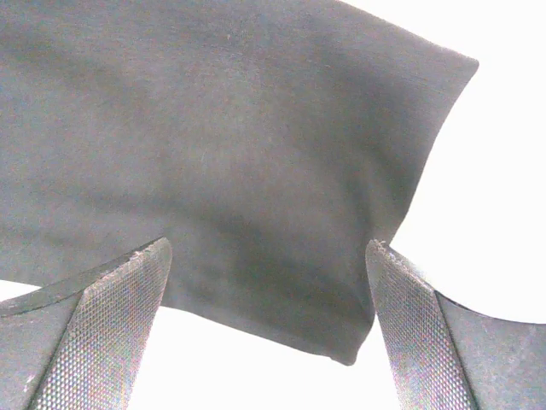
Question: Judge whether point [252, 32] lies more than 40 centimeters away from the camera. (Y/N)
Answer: N

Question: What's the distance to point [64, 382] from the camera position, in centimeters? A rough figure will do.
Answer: 8

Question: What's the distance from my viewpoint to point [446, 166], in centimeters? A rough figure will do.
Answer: 18

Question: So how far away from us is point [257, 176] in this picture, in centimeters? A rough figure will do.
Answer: 18

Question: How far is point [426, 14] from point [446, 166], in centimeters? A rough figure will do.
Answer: 8

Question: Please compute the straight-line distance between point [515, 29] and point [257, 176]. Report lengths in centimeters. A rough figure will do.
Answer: 14

